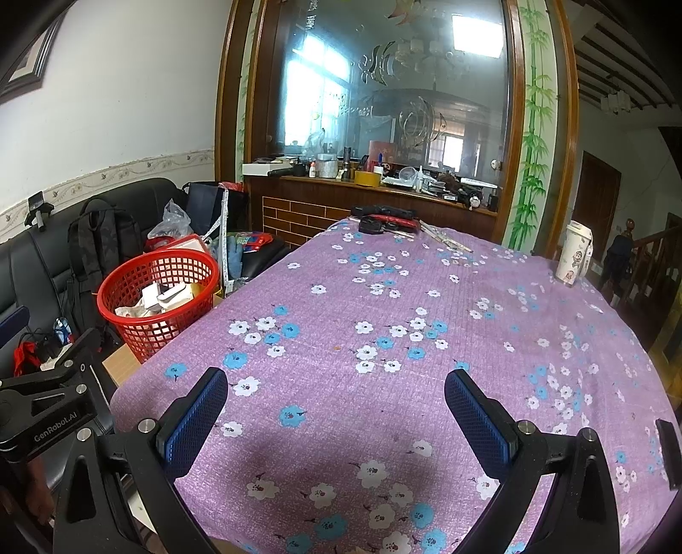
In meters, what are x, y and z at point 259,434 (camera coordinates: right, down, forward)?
(-0.065, 0.119, 0.194)

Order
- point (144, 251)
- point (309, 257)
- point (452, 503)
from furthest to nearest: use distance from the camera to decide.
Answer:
point (144, 251)
point (309, 257)
point (452, 503)

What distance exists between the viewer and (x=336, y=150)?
1.15m

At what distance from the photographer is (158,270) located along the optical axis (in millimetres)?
406

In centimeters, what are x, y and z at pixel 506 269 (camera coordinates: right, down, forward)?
(45.0, -6.8, 58.6)

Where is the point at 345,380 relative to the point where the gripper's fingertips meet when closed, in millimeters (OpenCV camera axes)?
(9, 52, 132)

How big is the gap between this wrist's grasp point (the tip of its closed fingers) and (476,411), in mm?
72

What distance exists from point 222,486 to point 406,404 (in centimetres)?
18.4

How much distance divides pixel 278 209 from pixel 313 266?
87.3 centimetres

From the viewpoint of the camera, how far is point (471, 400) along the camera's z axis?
0.08 metres

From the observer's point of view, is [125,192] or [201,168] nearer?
[125,192]

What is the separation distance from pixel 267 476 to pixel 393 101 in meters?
1.29

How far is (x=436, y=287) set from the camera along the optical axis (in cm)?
45.3

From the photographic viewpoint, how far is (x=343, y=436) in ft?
0.67

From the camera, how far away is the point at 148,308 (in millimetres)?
344

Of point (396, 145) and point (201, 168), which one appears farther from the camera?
point (201, 168)

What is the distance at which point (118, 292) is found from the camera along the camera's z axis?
0.33 meters

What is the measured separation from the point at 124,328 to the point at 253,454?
9.89 inches

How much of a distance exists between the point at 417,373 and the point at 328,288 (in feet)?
0.67

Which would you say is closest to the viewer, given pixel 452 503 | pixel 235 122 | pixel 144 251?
pixel 452 503

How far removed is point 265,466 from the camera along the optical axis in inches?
6.52

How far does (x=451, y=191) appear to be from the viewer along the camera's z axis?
91.5 centimetres

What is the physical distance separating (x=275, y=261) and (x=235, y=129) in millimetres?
923

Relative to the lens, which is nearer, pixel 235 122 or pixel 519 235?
pixel 519 235

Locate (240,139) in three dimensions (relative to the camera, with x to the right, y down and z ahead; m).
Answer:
(-0.578, -0.939, 1.304)

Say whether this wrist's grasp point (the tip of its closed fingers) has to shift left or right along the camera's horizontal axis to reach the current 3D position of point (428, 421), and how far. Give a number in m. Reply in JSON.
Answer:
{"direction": "right", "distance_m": 0.087}

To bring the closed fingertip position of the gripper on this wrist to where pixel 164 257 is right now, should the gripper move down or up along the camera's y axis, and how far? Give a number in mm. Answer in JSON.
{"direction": "up", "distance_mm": 105}
